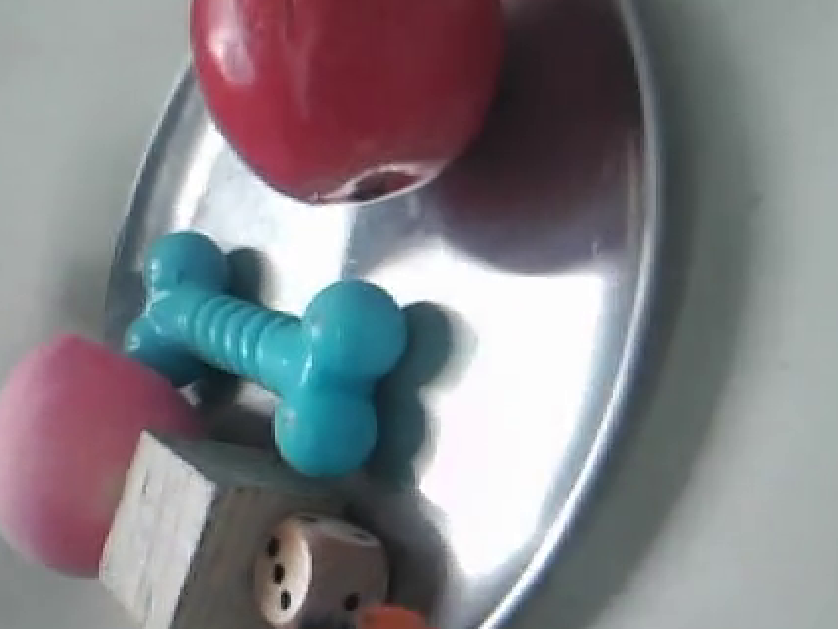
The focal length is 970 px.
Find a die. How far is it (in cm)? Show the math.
Position in the image: (319, 568)
Edges: (253, 579), (385, 555)
Apparent span = √((385 − 253)² + (579 − 555)²) = 134 px
Physical span ≈ 3.8 cm
Depth = focal length × physical span / apparent span = 970 × 3.8 / 134 = 27.5 cm
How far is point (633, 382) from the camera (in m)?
0.233
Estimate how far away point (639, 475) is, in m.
0.228
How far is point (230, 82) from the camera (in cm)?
23.8
